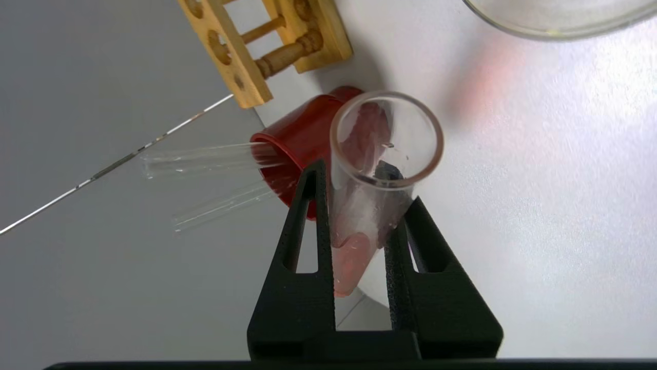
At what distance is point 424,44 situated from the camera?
8.08 inches

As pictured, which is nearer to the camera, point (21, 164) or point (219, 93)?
point (21, 164)

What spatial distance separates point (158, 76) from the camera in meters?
0.368

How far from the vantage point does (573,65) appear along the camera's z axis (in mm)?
156

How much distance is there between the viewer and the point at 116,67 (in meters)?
0.344

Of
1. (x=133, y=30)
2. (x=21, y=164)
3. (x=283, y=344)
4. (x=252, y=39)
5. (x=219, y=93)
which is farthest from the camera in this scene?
(x=219, y=93)

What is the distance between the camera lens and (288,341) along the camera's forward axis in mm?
66

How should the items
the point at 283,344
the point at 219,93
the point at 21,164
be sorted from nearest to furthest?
the point at 283,344 → the point at 21,164 → the point at 219,93

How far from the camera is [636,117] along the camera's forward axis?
15.1cm

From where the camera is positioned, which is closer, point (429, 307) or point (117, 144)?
point (429, 307)

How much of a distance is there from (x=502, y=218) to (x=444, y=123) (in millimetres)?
85

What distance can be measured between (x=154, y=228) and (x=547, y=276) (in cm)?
39.5

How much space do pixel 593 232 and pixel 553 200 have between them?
28 millimetres

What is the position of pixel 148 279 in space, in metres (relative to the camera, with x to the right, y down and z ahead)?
(-0.210, 0.115, 0.390)

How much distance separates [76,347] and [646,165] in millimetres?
508

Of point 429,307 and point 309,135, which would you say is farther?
point 309,135

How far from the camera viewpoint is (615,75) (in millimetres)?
147

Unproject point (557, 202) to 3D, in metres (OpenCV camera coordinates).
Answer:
(0.145, 0.012, 0.205)

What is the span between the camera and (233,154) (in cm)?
42.9

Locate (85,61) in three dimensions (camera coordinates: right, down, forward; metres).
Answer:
(-0.241, -0.121, 0.329)

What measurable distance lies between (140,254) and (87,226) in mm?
63

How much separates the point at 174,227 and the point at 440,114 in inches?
12.95

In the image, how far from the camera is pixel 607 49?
0.143 metres
